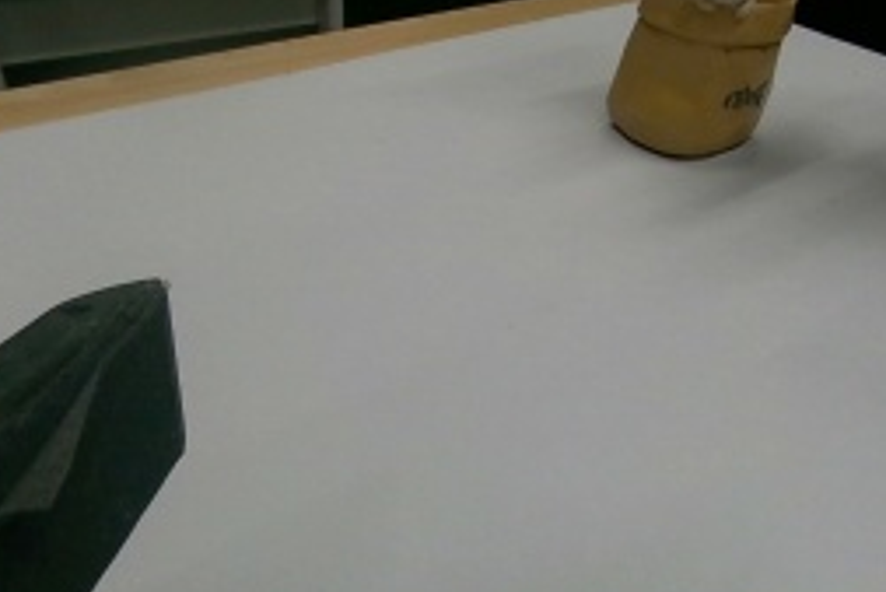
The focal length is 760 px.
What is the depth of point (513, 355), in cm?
25.9
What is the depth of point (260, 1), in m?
1.728
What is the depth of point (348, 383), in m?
0.243
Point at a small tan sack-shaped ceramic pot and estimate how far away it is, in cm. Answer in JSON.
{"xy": [695, 71], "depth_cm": 36.0}
